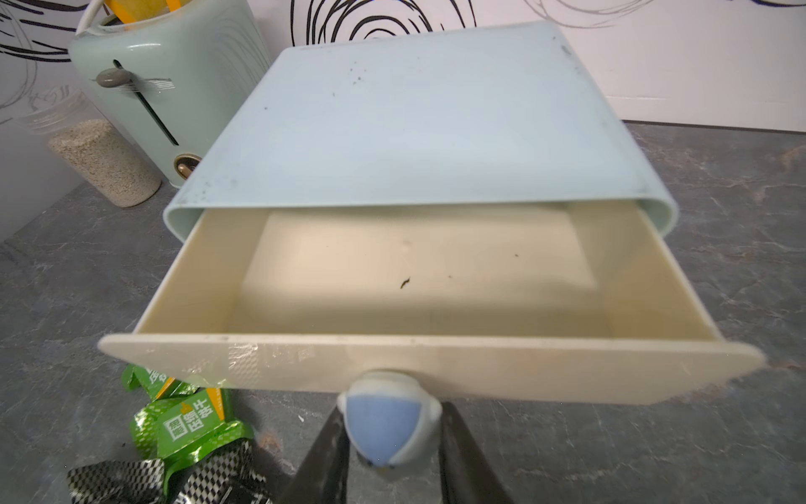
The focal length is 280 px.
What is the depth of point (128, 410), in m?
0.226
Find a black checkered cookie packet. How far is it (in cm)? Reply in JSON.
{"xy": [107, 481], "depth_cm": 18.2}
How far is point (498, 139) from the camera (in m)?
0.104
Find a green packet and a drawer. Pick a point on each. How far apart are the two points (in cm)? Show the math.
Green packet: pixel (160, 385), depth: about 21.5 cm
Drawer: pixel (535, 301), depth: about 11.9 cm
Offset across the image: about 25.0 cm
Depth offset = 21.5 - 11.9 = 9.6 cm
Total distance = sqrt(offset across the image^2 + depth offset^2) = sqrt(25.0^2 + 9.6^2) = 26.8 cm
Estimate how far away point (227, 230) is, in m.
0.131
